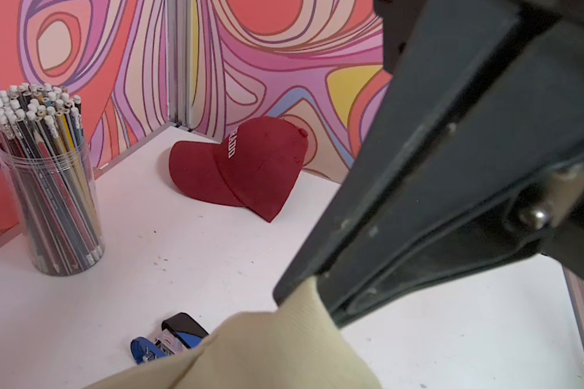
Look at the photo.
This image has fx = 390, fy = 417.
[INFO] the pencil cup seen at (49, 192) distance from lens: 404mm.
